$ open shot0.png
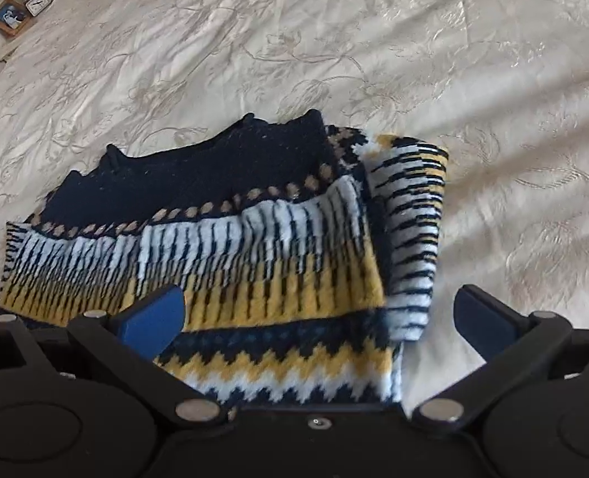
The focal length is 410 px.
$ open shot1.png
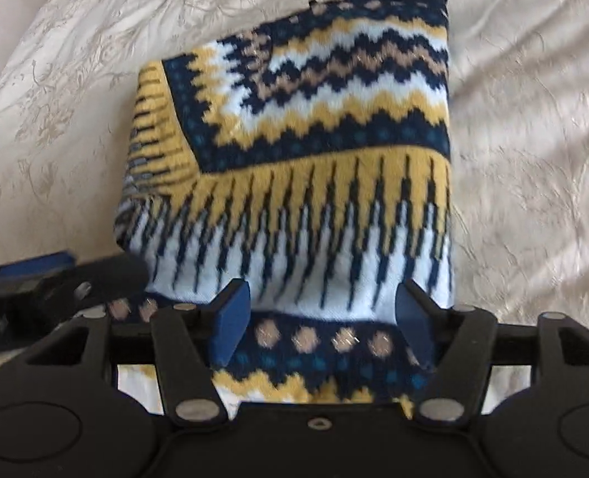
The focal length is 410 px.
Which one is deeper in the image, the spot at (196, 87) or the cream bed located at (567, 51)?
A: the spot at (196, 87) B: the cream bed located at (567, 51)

A

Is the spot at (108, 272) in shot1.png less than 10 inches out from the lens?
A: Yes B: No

A

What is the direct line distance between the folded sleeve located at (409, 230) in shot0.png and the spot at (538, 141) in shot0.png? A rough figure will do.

4 inches.

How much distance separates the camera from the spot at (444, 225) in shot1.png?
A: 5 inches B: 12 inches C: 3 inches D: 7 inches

D

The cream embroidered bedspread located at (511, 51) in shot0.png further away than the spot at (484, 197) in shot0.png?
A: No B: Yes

B

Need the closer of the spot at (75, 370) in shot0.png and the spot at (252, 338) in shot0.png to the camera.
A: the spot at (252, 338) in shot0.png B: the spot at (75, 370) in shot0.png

B

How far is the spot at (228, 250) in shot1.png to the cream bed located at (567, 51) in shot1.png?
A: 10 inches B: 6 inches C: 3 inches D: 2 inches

A

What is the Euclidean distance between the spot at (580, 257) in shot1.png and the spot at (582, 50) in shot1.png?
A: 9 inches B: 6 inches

B

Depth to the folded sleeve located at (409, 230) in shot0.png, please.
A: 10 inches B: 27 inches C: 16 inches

A

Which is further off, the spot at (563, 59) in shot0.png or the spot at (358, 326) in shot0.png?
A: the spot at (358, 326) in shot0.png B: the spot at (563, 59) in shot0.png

B

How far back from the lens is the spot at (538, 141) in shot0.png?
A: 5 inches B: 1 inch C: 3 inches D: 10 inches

D

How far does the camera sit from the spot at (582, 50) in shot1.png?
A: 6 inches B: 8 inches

B

